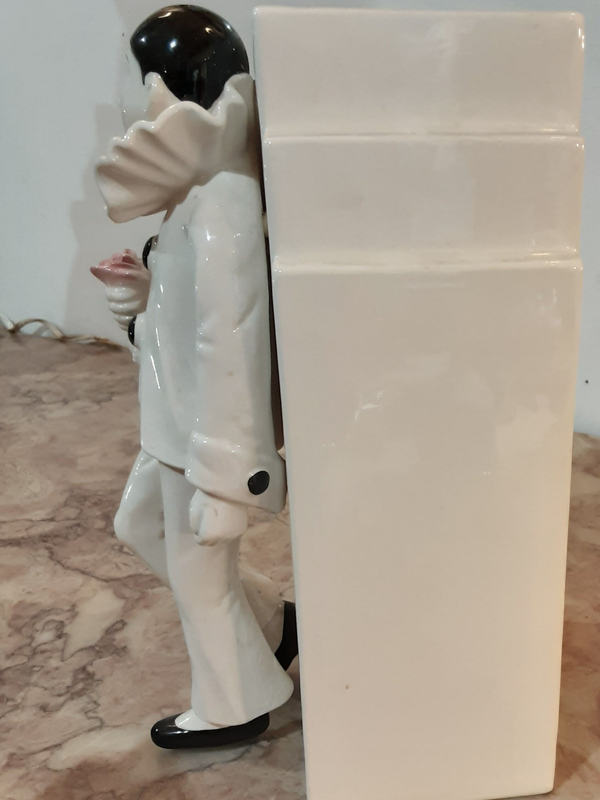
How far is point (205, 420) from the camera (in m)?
0.342
